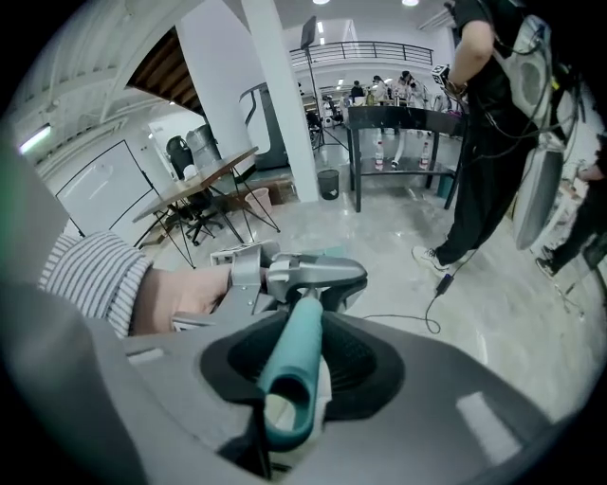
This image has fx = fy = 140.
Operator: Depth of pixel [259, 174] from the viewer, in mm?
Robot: Roughly 1824 mm.
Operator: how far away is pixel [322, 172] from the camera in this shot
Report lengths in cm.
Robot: 149.3 cm or so.
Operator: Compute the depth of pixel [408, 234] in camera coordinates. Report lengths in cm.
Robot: Maybe 101.1 cm.
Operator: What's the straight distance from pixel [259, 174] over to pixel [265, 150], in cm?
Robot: ~34.1 cm
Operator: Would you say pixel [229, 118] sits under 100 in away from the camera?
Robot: Yep.
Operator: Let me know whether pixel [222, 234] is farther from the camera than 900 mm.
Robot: Yep.
